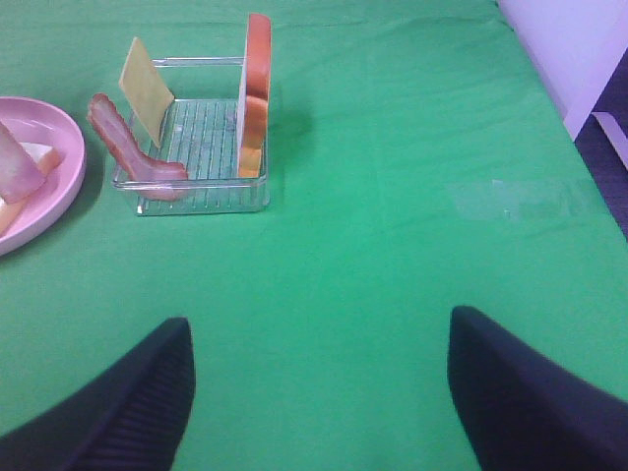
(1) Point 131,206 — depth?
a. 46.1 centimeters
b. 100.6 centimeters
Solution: a
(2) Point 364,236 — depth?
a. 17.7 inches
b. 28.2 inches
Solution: a
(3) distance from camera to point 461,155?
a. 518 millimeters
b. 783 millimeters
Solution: a
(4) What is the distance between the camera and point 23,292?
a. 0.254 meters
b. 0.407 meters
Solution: b
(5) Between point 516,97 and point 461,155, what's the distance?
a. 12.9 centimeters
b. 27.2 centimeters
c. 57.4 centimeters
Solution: a
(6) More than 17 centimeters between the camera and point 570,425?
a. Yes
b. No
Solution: b
